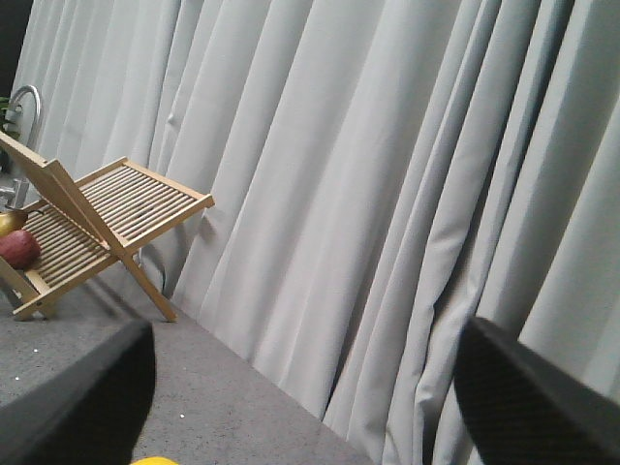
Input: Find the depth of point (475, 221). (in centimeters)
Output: 66.9 cm
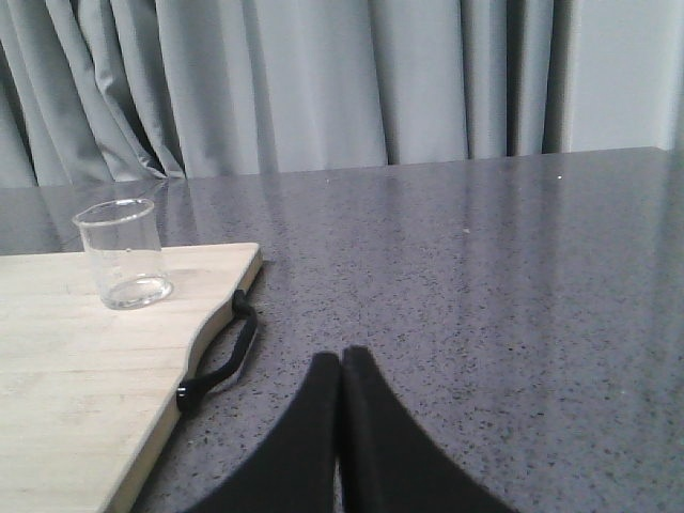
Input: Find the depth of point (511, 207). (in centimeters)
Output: 51.8 cm
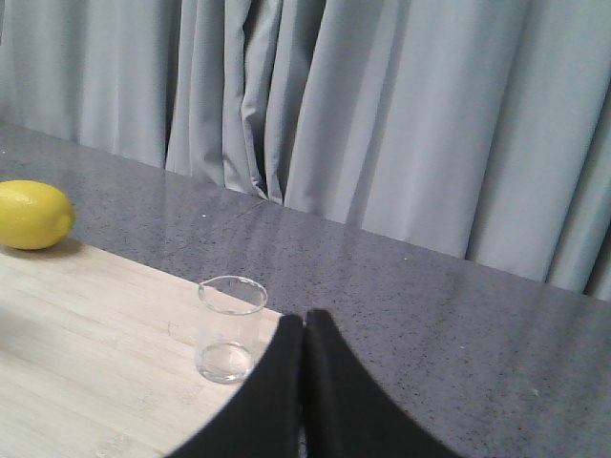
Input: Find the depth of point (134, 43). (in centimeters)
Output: 77.1 cm
